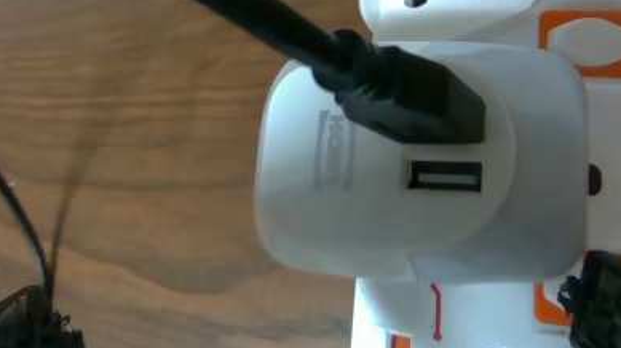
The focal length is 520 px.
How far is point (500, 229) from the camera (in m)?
0.091
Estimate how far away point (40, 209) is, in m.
0.239
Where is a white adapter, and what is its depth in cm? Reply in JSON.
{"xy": [449, 214], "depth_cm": 9.4}
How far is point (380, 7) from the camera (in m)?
0.141
